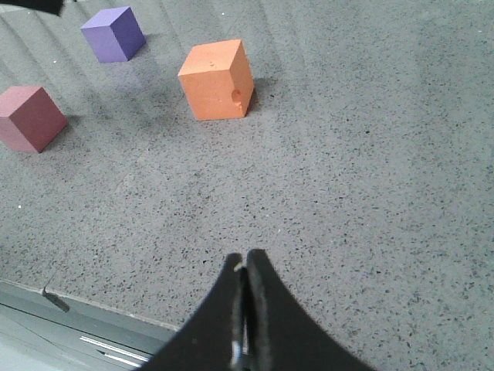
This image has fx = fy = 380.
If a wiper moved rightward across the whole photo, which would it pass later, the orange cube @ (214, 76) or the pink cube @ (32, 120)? The orange cube
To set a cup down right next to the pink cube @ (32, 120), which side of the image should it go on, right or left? Left
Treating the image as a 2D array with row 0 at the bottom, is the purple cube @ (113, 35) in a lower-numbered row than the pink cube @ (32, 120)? No
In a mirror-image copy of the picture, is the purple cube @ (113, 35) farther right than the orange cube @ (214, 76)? Yes
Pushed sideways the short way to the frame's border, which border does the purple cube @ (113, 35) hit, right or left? Left
